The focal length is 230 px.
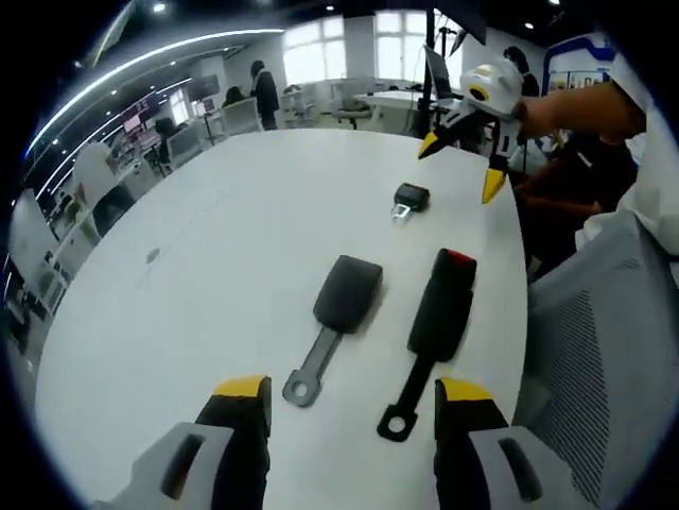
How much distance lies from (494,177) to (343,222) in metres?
0.230

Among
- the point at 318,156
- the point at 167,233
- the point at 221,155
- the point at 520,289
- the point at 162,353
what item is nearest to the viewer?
the point at 162,353

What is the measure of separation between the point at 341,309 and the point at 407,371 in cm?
8.6

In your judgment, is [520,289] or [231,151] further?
[231,151]

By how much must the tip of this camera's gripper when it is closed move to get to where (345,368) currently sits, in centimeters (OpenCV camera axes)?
(-0.6, 3.1, 7.5)

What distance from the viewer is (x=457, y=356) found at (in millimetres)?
191

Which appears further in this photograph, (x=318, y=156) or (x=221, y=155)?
(x=221, y=155)

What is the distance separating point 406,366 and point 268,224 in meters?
0.278

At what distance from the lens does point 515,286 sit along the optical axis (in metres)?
0.240

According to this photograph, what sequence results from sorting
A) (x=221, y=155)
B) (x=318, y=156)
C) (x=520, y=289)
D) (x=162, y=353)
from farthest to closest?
(x=221, y=155)
(x=318, y=156)
(x=520, y=289)
(x=162, y=353)

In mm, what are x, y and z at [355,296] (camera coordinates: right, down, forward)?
(8, 27, 216)

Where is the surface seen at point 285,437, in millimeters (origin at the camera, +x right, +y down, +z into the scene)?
(-53, 143, 147)

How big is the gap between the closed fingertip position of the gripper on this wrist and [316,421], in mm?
88

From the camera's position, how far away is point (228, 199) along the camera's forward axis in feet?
1.318

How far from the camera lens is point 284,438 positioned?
146 millimetres

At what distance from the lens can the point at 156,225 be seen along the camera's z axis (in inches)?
14.60

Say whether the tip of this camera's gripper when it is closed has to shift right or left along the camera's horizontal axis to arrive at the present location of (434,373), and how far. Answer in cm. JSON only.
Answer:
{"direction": "right", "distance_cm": 7.7}

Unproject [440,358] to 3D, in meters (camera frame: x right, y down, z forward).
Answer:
(0.085, 0.081, 0.181)

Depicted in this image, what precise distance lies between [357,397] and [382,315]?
8.9 cm

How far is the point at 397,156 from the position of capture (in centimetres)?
50.9

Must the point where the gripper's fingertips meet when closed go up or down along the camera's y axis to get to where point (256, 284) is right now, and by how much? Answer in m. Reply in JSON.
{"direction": "up", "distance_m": 0.040}

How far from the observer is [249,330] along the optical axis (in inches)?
8.45

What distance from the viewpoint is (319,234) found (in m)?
0.310

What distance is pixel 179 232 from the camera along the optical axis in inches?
13.47

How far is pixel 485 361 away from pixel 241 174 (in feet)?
1.966

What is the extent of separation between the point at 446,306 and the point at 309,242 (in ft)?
0.629

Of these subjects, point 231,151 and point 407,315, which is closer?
point 407,315
